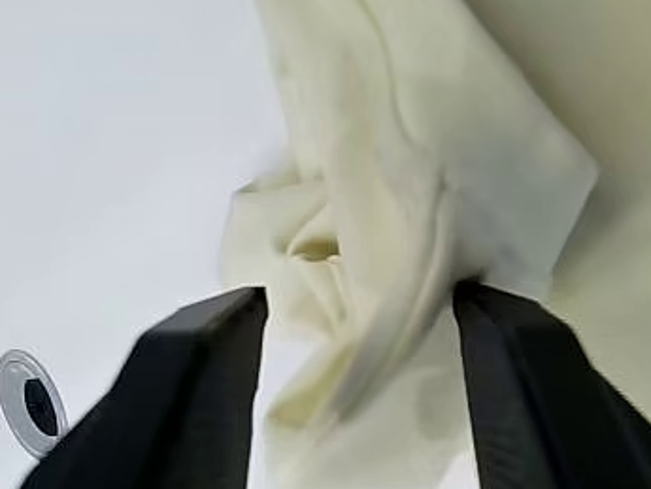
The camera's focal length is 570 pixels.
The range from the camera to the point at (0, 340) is 34.3 cm.
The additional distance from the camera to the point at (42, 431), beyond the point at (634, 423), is 27.3 cm.
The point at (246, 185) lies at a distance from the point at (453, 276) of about 11.4 cm.
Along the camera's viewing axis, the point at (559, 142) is 10.5 cm out.
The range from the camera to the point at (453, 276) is 9.7 cm.
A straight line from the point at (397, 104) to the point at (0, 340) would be 31.2 cm long.
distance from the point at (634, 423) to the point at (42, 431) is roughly 34.2 cm
